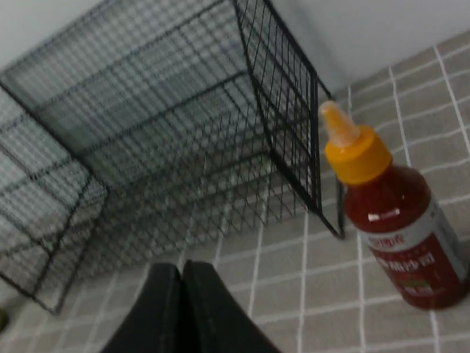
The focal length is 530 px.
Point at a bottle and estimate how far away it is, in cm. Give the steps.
Position in the image: (394, 212)
Endpoints: (355, 225), (424, 180)
Size in pixels = √((424 − 355)² + (225 − 180)²) = 82 px
Actual size ≈ 4.8 cm
Depth = focal length × actual size ÷ size in pixels = 530 × 4.8 ÷ 82 = 31.0 cm
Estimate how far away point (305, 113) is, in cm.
55.5
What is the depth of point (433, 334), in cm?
35.0
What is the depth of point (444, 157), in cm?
44.9
